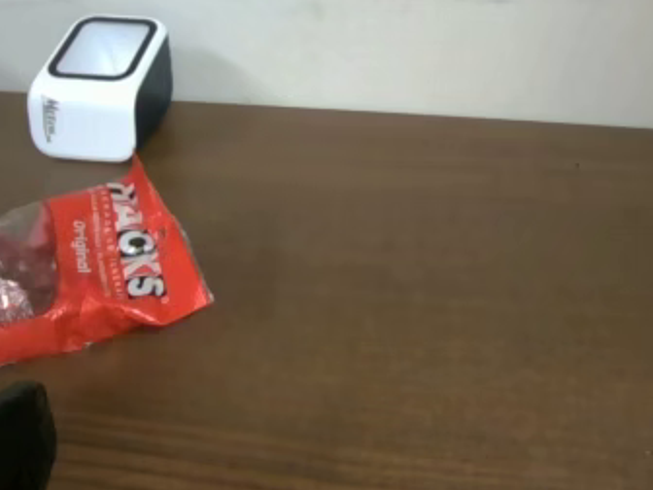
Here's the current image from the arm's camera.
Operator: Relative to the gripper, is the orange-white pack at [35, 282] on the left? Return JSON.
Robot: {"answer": true}
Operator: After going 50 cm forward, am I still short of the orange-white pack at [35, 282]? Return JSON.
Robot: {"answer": false}
